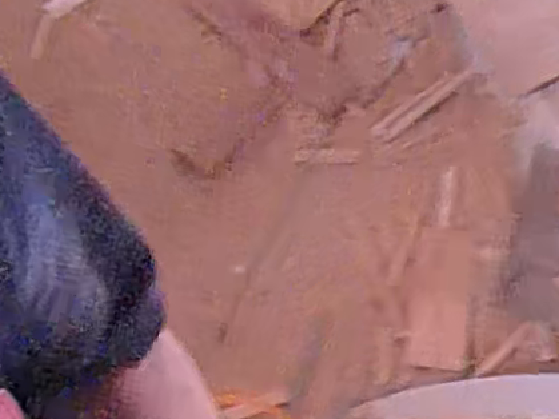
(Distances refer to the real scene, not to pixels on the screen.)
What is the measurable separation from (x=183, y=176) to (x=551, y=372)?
2.796ft

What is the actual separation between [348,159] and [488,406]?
56.0cm

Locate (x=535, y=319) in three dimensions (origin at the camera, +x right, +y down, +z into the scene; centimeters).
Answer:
(47.1, 20.2, 142.0)

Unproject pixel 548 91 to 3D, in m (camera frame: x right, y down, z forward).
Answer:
(0.560, -0.245, 1.605)

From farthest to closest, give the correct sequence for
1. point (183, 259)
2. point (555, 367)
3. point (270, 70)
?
1. point (270, 70)
2. point (183, 259)
3. point (555, 367)

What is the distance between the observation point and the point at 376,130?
5.302ft

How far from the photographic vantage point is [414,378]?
1.422 m

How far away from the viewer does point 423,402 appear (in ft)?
4.644

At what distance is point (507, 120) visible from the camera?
1.614m

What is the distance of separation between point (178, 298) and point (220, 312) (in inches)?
3.49

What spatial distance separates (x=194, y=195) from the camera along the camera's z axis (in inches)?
66.33

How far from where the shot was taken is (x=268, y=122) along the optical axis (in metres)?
1.739

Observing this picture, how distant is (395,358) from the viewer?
4.706 ft

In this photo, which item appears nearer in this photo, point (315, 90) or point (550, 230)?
point (550, 230)

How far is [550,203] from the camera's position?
1.512 m

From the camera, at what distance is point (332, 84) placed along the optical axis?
5.527ft

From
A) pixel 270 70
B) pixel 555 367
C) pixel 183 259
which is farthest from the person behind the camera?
pixel 270 70

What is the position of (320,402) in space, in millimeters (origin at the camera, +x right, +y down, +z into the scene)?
(77, 357, 1437)

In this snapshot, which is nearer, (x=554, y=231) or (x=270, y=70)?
(x=554, y=231)

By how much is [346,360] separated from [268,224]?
0.326 metres

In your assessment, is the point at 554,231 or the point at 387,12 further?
the point at 387,12

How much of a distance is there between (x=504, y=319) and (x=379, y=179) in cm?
37.1

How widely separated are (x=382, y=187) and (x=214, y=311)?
41.8cm
